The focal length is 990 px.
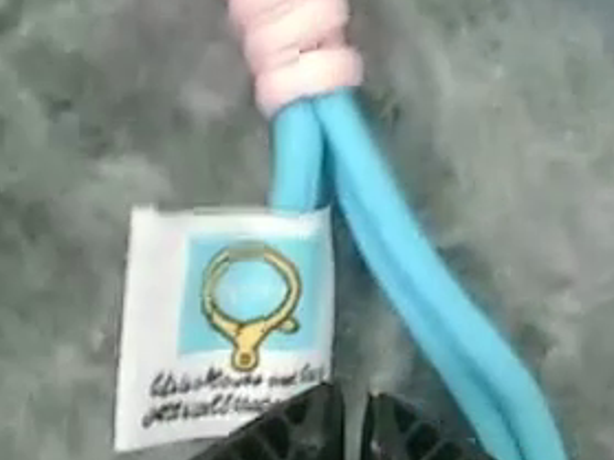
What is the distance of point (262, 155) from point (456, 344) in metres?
0.038

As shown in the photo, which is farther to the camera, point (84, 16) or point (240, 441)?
point (84, 16)

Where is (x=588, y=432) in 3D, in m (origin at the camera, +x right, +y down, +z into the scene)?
(0.041, 0.030, 0.141)

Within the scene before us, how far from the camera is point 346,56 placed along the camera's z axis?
133mm

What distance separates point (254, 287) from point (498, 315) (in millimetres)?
35

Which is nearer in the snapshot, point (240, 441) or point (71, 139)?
point (240, 441)

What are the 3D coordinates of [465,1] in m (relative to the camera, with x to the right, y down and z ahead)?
(0.022, -0.032, 0.138)

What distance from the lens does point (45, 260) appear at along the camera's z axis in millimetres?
142

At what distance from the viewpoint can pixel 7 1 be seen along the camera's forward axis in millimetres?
140

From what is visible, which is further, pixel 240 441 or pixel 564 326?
pixel 564 326

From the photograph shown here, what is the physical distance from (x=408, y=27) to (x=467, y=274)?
0.036 metres

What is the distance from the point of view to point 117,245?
0.141m

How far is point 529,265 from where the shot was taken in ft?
0.458

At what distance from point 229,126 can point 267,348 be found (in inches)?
1.23

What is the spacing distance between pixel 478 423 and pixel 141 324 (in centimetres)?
4.8

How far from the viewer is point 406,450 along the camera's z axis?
4.64 inches

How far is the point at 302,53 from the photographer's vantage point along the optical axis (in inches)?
5.22

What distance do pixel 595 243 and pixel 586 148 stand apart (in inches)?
0.54

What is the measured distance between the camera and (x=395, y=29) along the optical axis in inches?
5.44

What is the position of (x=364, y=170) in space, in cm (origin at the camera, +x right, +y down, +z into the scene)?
(0.8, -0.8, 13.2)

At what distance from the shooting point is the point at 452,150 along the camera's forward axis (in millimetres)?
139
